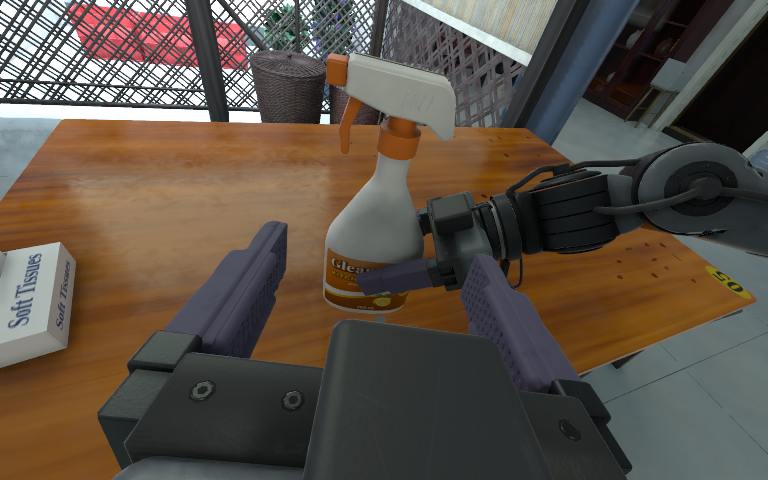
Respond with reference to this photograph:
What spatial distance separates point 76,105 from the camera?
1.894 meters

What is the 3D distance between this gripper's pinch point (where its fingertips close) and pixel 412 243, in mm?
144

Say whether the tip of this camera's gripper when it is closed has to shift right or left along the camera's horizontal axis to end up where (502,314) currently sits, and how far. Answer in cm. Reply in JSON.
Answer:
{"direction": "right", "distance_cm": 4.8}

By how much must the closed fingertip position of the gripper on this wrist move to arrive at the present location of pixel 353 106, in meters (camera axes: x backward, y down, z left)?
(-0.059, -0.107, 0.020)

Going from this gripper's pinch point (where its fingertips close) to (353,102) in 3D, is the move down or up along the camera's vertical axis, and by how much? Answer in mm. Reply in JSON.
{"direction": "up", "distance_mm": 109}

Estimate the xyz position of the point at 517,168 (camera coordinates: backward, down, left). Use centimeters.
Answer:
(-89.5, -21.2, -39.6)

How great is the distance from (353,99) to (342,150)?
1.61 inches

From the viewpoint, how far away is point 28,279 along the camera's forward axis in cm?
35.8

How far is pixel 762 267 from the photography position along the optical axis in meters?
2.178

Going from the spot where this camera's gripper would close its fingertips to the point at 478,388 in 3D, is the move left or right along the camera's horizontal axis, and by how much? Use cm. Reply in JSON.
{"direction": "right", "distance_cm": 1.7}

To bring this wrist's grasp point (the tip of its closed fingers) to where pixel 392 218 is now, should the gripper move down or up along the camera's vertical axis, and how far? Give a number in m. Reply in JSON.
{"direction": "up", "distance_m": 0.030}

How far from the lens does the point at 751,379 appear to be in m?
1.442

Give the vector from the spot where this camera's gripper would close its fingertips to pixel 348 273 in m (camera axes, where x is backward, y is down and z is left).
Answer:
(-0.158, 0.024, 0.035)

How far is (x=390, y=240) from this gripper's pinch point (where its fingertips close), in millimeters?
132

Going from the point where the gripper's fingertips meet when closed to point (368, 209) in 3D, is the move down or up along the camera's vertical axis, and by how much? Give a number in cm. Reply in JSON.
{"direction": "up", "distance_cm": 3.8}

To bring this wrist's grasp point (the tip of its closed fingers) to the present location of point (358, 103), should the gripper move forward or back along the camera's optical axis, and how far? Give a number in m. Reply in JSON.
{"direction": "forward", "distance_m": 0.057}

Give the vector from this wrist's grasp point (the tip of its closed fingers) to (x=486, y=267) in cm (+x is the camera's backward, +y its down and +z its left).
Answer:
(1.4, 0.2, -5.1)

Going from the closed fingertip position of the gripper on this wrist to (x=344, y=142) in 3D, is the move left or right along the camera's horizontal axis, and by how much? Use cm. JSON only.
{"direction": "left", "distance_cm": 2.9}
